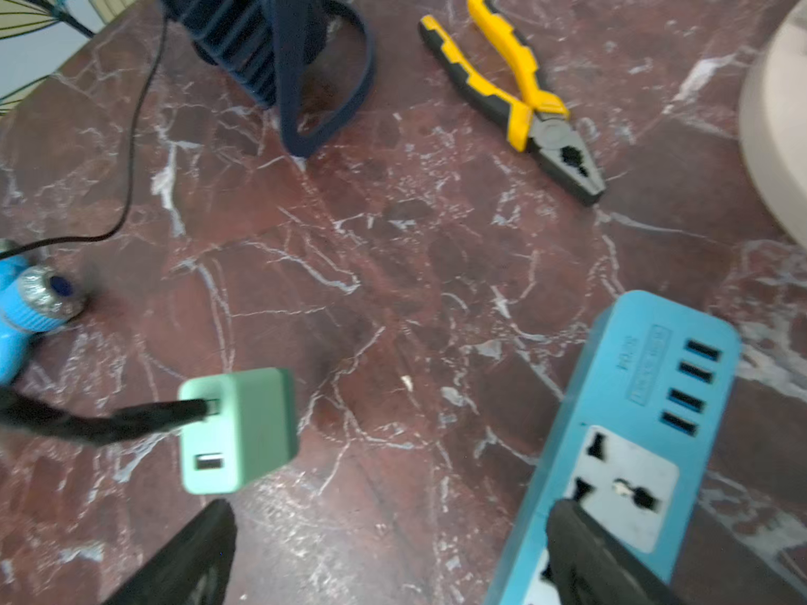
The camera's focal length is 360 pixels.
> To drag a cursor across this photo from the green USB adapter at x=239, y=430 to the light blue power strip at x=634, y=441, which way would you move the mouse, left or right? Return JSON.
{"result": "right"}
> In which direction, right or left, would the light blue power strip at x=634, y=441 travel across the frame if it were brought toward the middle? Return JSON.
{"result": "left"}
